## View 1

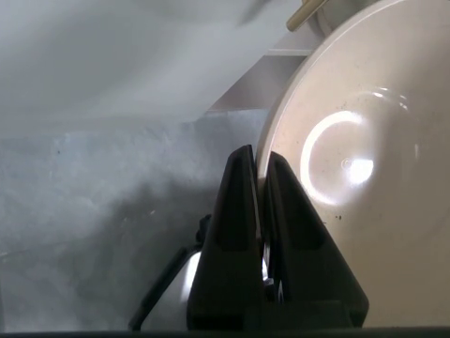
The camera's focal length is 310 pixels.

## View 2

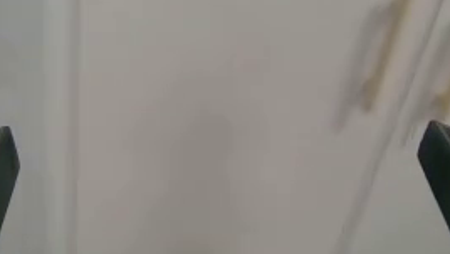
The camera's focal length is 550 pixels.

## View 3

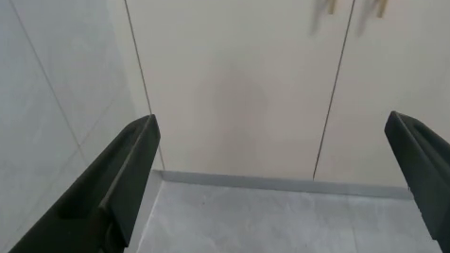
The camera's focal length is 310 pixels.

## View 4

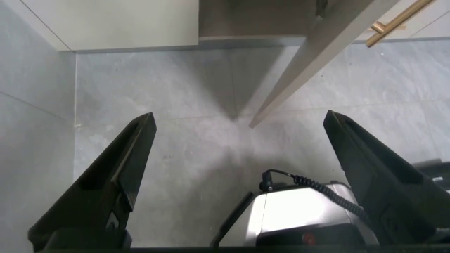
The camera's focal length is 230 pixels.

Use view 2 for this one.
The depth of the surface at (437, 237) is 73.3 centimeters.
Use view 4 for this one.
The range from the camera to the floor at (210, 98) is 82.5 centimeters.
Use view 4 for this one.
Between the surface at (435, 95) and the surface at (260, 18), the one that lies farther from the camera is the surface at (435, 95).
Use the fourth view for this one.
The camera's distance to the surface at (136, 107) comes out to 78.0 centimeters.
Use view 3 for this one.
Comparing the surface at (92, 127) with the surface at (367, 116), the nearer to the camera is the surface at (92, 127).
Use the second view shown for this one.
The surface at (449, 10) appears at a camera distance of 58.4 centimeters.
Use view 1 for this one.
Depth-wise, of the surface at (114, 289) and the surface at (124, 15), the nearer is the surface at (124, 15).
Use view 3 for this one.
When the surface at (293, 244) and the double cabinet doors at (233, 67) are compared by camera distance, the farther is the surface at (293, 244).
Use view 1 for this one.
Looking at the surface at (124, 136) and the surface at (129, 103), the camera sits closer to the surface at (129, 103).
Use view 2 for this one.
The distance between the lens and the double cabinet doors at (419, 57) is 61.2 centimeters.
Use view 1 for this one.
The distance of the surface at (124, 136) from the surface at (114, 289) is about 34.4 centimeters.
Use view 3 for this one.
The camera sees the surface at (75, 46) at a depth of 48.7 centimeters.
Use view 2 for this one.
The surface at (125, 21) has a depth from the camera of 63.2 centimeters.
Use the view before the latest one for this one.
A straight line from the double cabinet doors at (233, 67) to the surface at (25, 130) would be 35.1 centimeters long.
